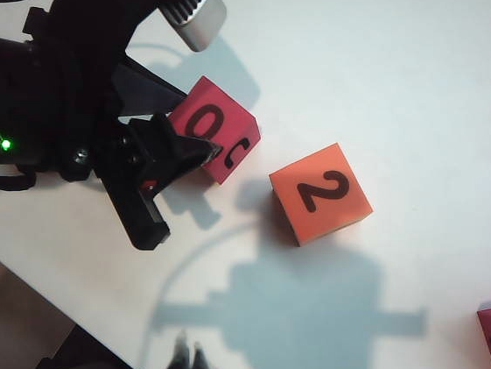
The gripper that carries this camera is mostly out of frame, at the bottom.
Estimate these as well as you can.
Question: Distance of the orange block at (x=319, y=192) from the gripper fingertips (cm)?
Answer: About 18.5 cm.

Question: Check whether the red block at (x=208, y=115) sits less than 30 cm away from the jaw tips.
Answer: Yep.

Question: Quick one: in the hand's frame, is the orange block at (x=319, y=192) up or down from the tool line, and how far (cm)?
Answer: 4.9 cm down.

